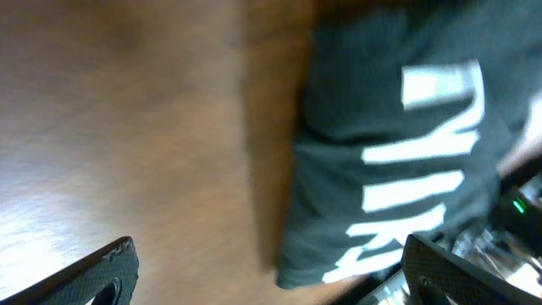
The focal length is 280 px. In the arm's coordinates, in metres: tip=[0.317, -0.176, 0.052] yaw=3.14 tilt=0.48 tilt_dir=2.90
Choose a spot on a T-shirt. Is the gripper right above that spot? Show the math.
T-shirt: at (426, 77)
Going straight down, the gripper lands at: (214, 157)
Offset right in the image ~ 0.100 m
Offset up in the image ~ 0.039 m
Image right, in the arm's axes = (cos(yaw), sin(yaw)) = (cos(3.14), sin(3.14)) = (-1.000, 0.002)
Image up, in the arm's axes = (-sin(yaw), cos(yaw)) = (-0.002, -1.000)
Move = offset right * image right + offset up * image up = 0.100 * (-1.000, 0.002) + 0.039 * (-0.002, -1.000) = (-0.100, -0.039) m
Target = tip + move = (0.317, -0.176) + (-0.100, -0.039) = (0.217, -0.215) m
Distance to move = sqrt((-0.100)**2 + (-0.039)**2) = 0.107 m
Lined up (within 0.02 m)? 0.107 >= 0.02, so no
